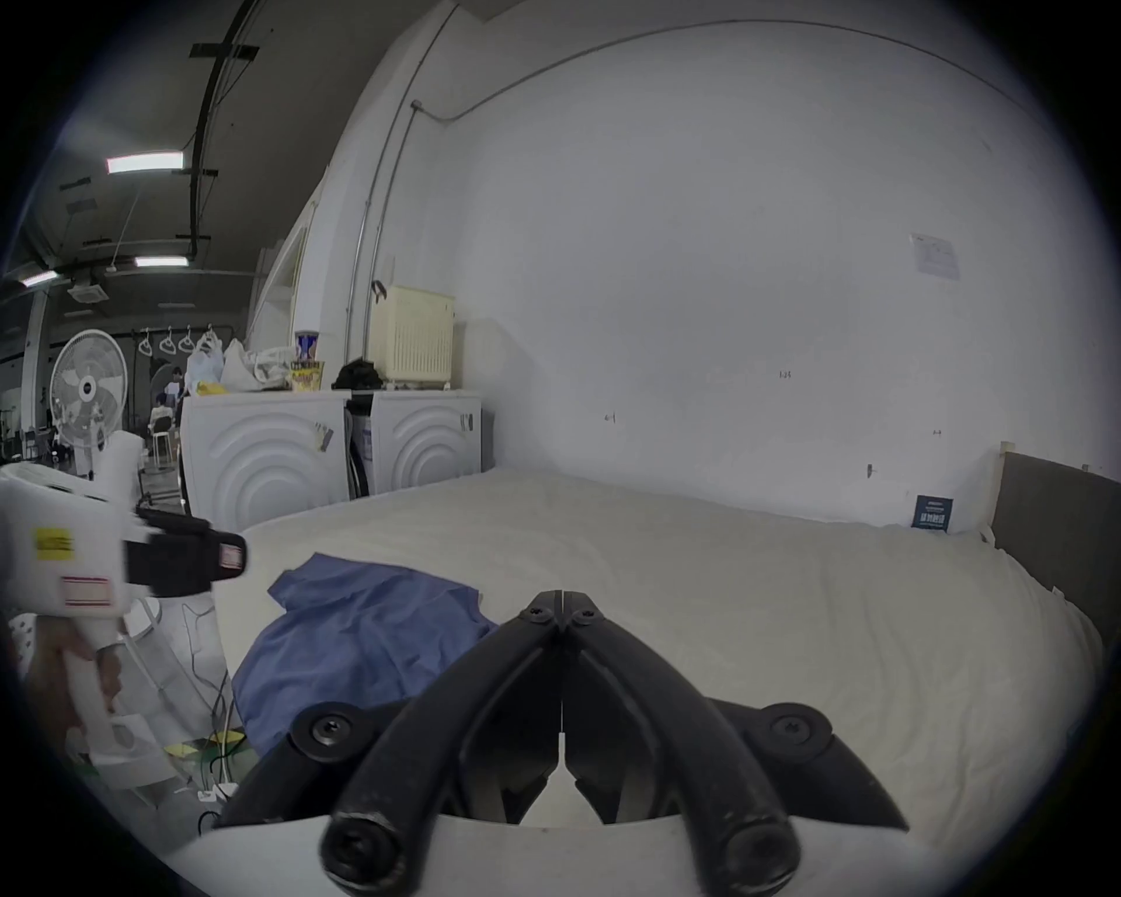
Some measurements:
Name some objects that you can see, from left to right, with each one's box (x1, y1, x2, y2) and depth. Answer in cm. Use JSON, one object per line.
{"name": "blue cloth", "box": [232, 554, 496, 755], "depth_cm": 34.2}
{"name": "yellow container", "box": [291, 360, 323, 392], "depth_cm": 85.2}
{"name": "black cloth", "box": [332, 359, 383, 416], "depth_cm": 122.5}
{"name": "white washing machine", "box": [354, 390, 481, 495], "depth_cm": 116.4}
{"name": "beige radiator", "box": [369, 286, 454, 385], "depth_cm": 136.9}

